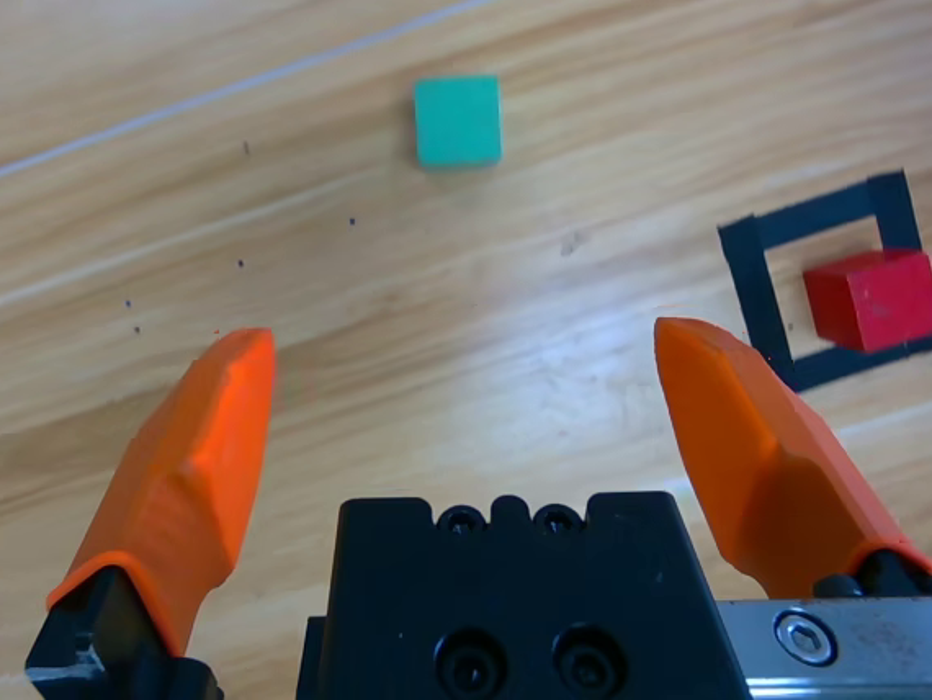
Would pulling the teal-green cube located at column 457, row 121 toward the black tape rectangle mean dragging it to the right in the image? yes
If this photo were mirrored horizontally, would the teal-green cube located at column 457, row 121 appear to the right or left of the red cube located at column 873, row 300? right
